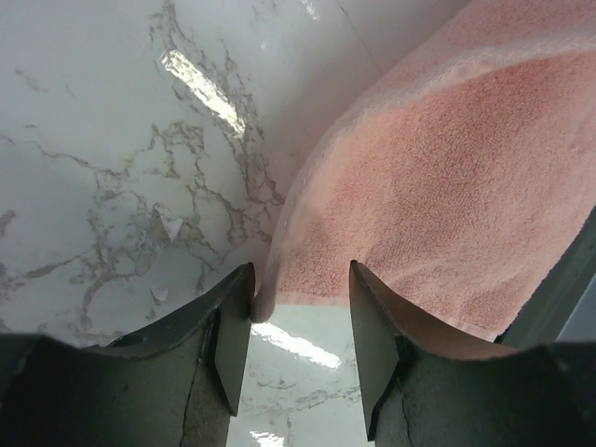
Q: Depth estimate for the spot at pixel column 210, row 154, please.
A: Estimated at 129 mm.
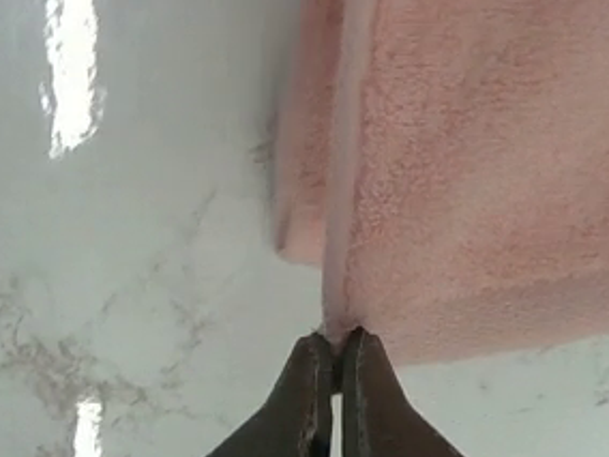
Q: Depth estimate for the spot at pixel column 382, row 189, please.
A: Estimated at 196 mm.
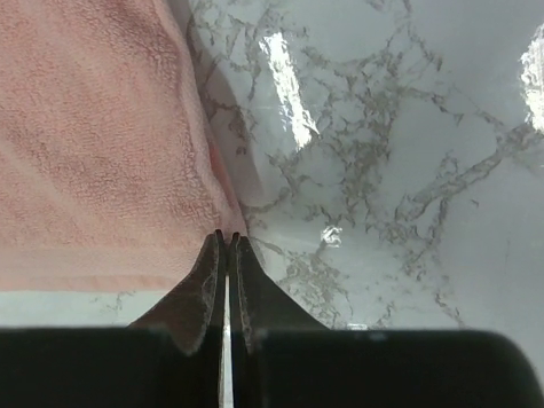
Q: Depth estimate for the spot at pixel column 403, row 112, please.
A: Estimated at 130 mm.
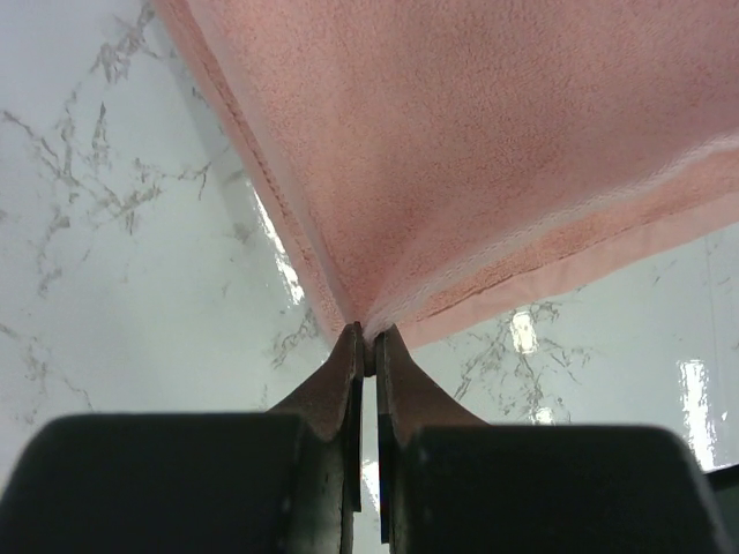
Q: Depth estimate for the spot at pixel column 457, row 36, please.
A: Estimated at 171 mm.
